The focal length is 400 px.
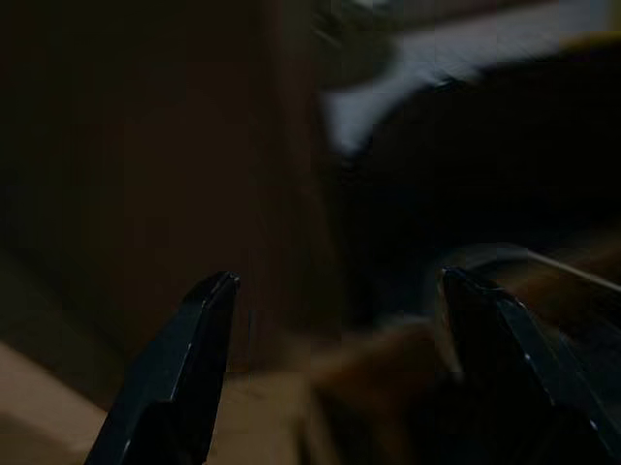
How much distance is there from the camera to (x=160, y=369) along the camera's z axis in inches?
2.72

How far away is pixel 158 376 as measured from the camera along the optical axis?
6.8 centimetres

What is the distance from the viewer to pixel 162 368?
69mm

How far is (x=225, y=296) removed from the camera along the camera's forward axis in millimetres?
101

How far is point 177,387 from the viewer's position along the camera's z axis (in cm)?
6.7

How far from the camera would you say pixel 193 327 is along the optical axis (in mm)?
79

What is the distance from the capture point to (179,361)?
0.230 feet

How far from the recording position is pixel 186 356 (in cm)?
7.1

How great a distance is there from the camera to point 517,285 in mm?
374
